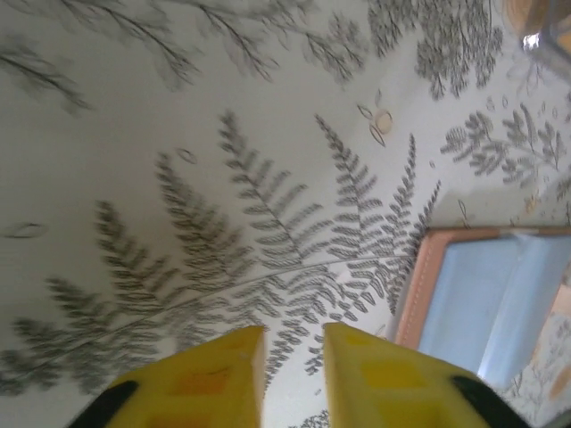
how far away is point 150,136 from the camera in this shot
Answer in a sentence. -> Its depth is about 8.3cm.
Say whether point 101,184 is located less than 3cm from the camera that shot this. -> nope
Who is nearer to the camera, point 548,389 or point 542,40? Tell me briefly. -> Looks like point 542,40.
Camera distance of point 490,28? Tell me briefly. -> Looks like 13.2cm.
